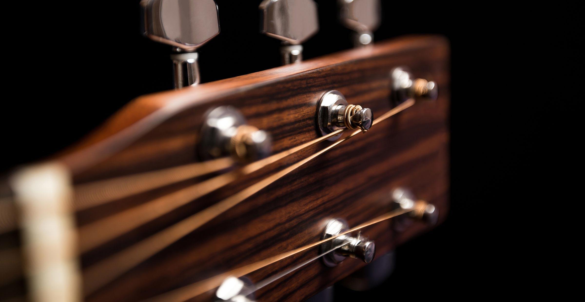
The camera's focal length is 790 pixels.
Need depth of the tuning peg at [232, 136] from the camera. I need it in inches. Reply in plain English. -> From the viewpoint of this photo, the tuning peg at [232, 136] is 6.7 in away.
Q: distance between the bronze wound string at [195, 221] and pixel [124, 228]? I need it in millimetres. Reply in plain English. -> The 3D distance between the bronze wound string at [195, 221] and pixel [124, 228] comes to 21 mm.
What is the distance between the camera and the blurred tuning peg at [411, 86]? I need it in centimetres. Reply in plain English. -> The depth of the blurred tuning peg at [411, 86] is 24.1 cm.
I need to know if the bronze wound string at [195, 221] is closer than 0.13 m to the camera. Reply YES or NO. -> NO
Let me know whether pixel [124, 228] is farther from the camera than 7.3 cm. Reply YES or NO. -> YES
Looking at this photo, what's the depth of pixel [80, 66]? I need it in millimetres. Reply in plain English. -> The camera sees pixel [80, 66] at a depth of 219 mm.
